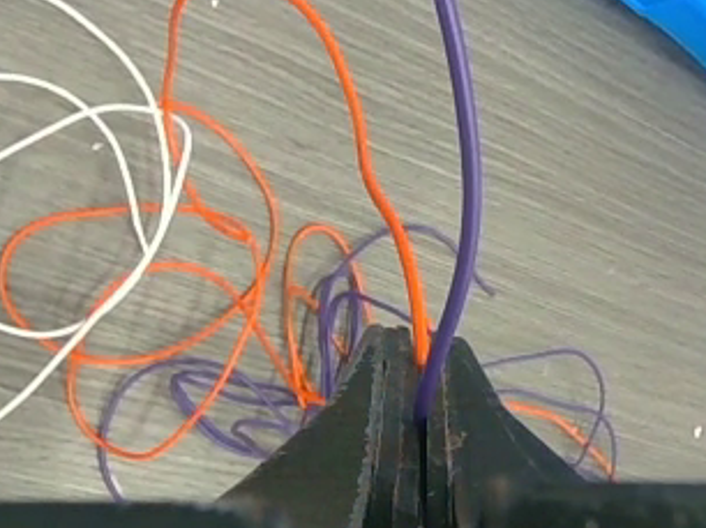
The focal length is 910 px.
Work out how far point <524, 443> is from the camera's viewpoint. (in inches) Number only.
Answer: 3.8
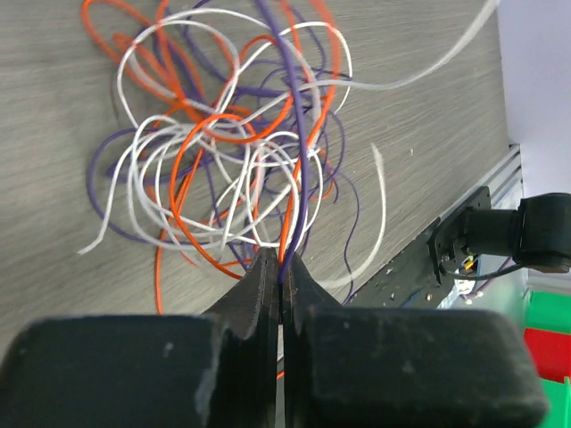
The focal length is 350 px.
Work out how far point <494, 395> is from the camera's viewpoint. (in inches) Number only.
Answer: 1.2
